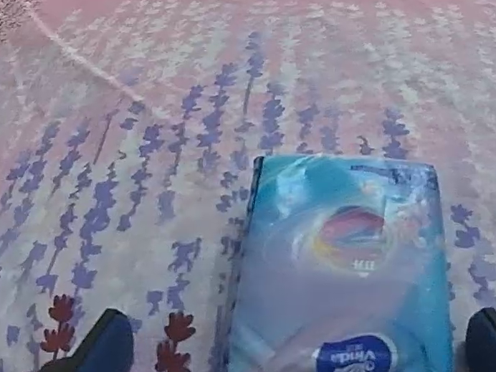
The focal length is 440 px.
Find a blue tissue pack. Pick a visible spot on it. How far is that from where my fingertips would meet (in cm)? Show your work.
Where the fingertips would meet: at (301, 316), depth ≈ 13.1 cm
Blue tissue pack: at (341, 274), depth ≈ 10.5 cm
Ahead = object depth - fingertip depth = 10.5 - 13.1 = -2.6 cm
Right of the fingertips ≈ 1.0 cm
Down from the fingertips ≈ -1.7 cm
Total distance = √(ahead² + right² + down²) = √((-2.6)² + 1.0² + (-1.7)²) = 3.3 cm
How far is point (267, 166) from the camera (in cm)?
12.5
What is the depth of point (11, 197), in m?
0.145
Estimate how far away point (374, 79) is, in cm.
18.3
